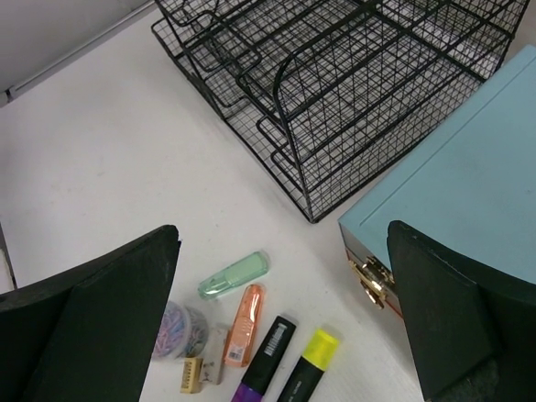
Query: What lateral offset separates the teal box at (x=496, y=192) from the gripper's fingertips? (Unit: cm) Tell me briefly.
Result: Just about 15.3 centimetres right.
Query: Would a move to the left bring the gripper in line with the purple highlighter at (x=266, y=358)? Write 1 for yes and 0 for no.
Result: 1
Query: how far sideways is the green tube at (x=232, y=275) from the tool tip
(Unit: cm) Tell me briefly.
Result: From here, 6.6 centimetres left.
Query: Do I correct left or right to get aligned with the orange tube at (x=243, y=326)? Tell me briefly.
Result: Confirmed: left.
Query: whats the distance to the yellow highlighter at (x=310, y=364) from the gripper fingers
(Unit: cm) Tell me briefly.
Result: Estimated at 25.8 centimetres.
Query: Is the small staple box at (x=192, y=374) less than 41 centimetres from the gripper's fingertips? Write 1 for yes and 0 for no.
Result: 1
